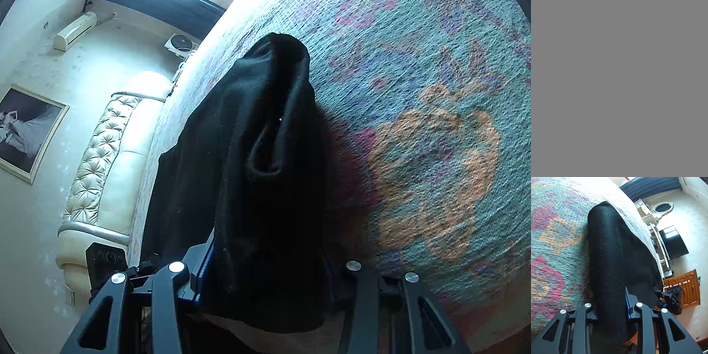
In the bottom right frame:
1. How far is the flowered bedspread at (545, 247) from where the picture was taken, in millimeters? A rough figure will do.
77
2. Can you see whether point (585, 210) or the wall television at (673, 242) is farther from the camera?
wall television at (673, 242)
3. Guess how far point (597, 334) is from the lens. I need it in millimeters. A rough figure will do.
66
4. dist the wall television at (673, 242) to the flowered bedspread at (545, 247), in millimeters? A rough figure will do.
2004
5. is the camera less than 180 mm away from point (608, 314)
Yes.
